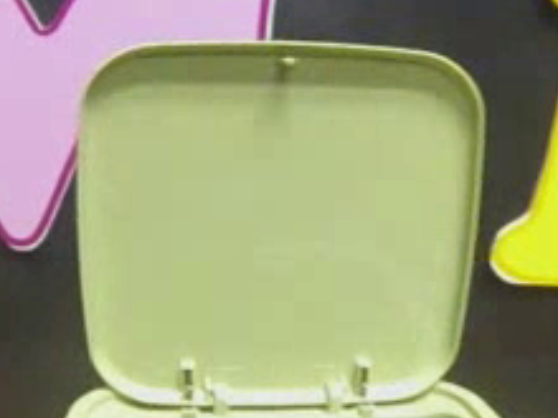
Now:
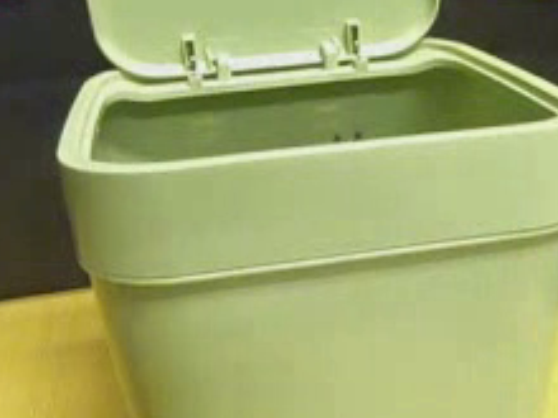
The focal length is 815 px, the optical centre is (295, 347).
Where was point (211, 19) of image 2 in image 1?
[213, 343]
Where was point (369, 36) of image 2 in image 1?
[378, 377]
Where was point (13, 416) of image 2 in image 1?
out of view
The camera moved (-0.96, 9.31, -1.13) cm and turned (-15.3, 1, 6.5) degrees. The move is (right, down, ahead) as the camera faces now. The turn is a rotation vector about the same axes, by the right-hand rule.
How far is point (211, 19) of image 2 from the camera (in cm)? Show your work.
Same point in image 1: (213, 343)
Lens distortion: too large to triangulate
Depth by eye ≈ 39.8 cm
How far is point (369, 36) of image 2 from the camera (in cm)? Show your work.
Same point in image 1: (378, 377)
Lens distortion: too large to triangulate
Depth by eye ≈ 42.1 cm
